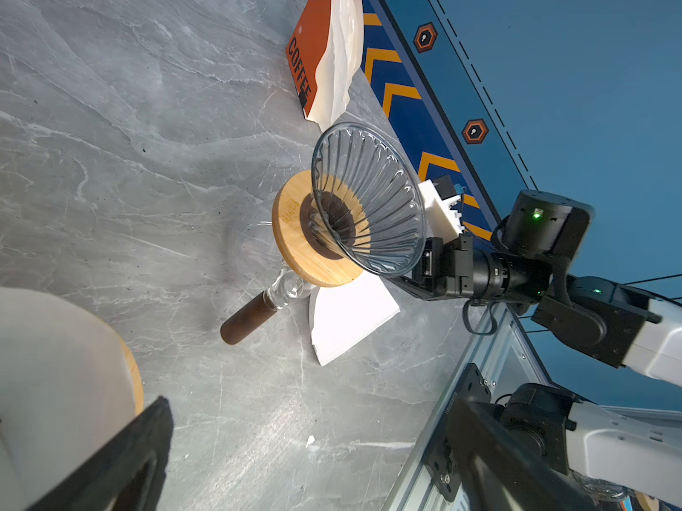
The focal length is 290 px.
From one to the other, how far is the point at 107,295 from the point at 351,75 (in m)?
0.398

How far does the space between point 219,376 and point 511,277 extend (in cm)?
31.9

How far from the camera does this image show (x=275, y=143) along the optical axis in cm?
39.6

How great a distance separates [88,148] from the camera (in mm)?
248

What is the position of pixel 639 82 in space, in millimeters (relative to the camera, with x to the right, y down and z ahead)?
(421, -230, 448)

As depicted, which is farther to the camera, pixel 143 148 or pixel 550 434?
pixel 550 434

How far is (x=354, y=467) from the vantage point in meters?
0.341

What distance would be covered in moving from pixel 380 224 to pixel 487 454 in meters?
0.186

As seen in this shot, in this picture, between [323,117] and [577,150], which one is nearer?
[323,117]

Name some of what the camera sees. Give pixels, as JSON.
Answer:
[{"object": "wooden ring", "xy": [295, 239]}]

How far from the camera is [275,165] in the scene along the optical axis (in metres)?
0.385

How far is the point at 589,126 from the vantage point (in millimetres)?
495

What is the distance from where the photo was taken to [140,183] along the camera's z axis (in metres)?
0.269

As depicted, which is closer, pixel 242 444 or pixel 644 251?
pixel 242 444

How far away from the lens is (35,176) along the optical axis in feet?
0.715

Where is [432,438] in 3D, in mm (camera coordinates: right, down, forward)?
(129, 248, 436)

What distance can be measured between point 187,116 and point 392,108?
47.8 cm

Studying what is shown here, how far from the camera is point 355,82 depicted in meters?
0.563
